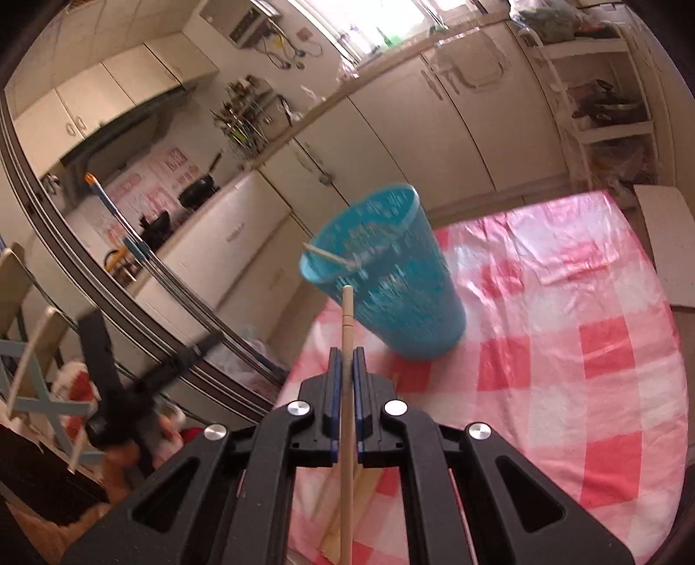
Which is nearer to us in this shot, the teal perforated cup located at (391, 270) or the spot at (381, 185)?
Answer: It's the teal perforated cup located at (391, 270).
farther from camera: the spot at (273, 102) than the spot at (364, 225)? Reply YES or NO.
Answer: YES
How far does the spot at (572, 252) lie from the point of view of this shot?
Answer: It's roughly 23.1 centimeters from the lens.
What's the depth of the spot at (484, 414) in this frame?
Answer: That's 19.9 centimeters.
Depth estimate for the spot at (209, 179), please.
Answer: Close to 138.7 centimeters.
